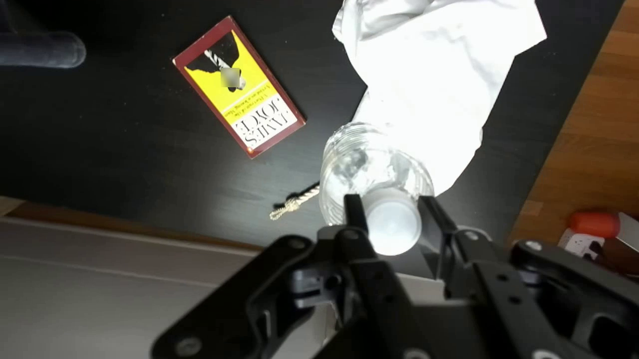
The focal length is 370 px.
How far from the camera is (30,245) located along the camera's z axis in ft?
3.560

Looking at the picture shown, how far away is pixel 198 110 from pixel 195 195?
0.152m

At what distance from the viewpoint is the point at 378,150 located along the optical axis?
0.205m

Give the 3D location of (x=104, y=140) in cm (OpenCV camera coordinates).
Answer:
(-35.7, -6.6, 60.0)

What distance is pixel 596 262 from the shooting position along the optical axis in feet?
3.693

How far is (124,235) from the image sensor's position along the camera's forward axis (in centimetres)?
118.1

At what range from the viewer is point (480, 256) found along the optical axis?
116 millimetres

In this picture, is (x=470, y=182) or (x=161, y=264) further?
(x=161, y=264)

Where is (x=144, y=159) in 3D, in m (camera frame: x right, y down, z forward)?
(-0.296, -0.036, 0.610)

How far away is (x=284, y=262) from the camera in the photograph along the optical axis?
4.34 inches

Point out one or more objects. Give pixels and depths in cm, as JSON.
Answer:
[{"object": "desk", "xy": [150, 149], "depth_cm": 60.1}]

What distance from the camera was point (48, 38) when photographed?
43.1cm

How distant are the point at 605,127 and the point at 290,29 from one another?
37.22 inches

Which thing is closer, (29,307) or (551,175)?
(29,307)

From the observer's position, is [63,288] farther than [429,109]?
Yes

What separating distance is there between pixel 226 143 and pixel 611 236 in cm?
113.4

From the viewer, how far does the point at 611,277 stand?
0.343 ft

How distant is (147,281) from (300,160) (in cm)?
71.3
